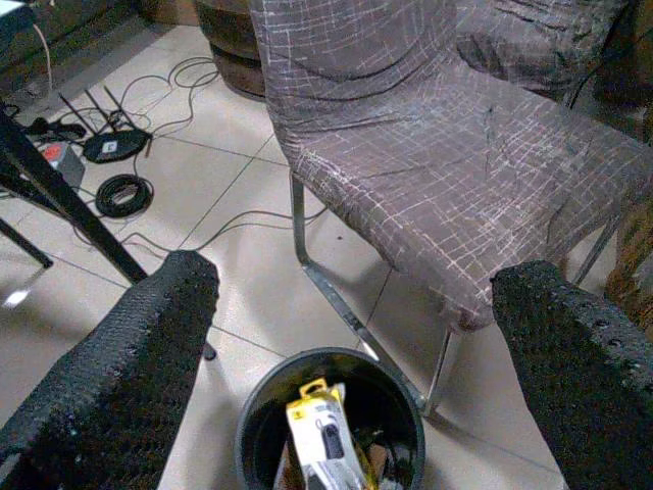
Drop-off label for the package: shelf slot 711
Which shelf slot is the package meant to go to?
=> Slot 711
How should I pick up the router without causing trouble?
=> Gently, minding its attached cables
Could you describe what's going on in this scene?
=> Two dark, textured gripper fingers reach in over a tiled floor, with a round black bin between them holding a yellow and white package. A chair with a patterned grey-brown cover stands behind the bin. To the left, a black router with several antennas sits among loose cables.
What's the z-distance of the package at (319,437) from the camera? Report lengths in m.
=> About 0.63 m.
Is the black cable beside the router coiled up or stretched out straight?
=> Coiled up
